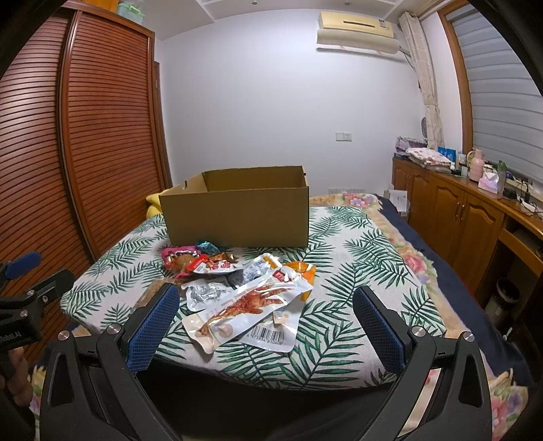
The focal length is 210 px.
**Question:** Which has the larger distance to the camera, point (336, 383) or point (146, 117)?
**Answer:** Point (146, 117)

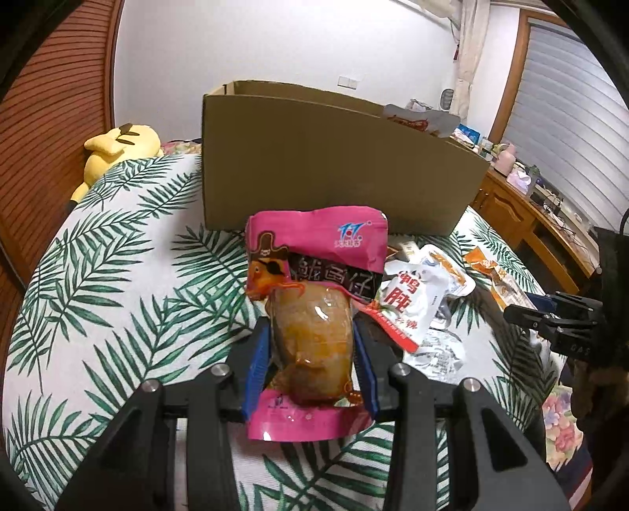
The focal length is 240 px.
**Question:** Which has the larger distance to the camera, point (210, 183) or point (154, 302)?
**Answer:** Point (210, 183)

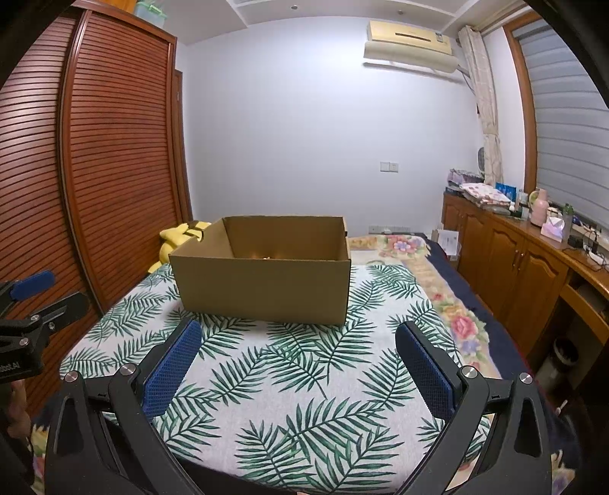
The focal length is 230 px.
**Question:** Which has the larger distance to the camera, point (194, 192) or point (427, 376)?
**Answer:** Point (194, 192)

